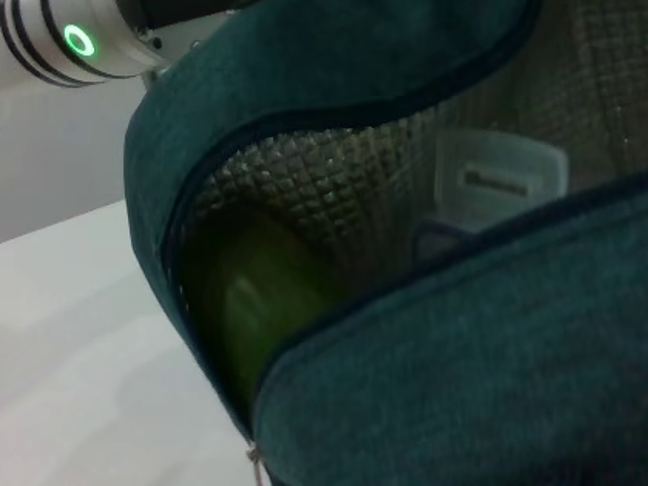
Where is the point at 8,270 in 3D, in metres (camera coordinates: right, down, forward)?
(-0.224, 0.019, 0.681)

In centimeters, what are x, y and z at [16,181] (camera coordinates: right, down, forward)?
(-41.7, -8.4, 129.7)

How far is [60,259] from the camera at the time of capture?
2.220ft

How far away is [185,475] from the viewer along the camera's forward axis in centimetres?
43.8

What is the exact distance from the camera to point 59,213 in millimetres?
1327

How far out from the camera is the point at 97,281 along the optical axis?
2.079 ft

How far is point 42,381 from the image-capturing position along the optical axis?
54.0cm

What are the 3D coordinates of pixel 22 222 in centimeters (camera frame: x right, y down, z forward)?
(-41.7, -2.8, 132.3)

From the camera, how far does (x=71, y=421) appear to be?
49.8 centimetres

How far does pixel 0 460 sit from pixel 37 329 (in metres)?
0.125

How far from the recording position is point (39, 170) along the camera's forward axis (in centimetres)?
129.6

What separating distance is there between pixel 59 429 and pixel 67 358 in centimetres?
6.8

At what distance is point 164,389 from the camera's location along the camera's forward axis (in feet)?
1.653

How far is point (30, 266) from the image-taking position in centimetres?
68.1
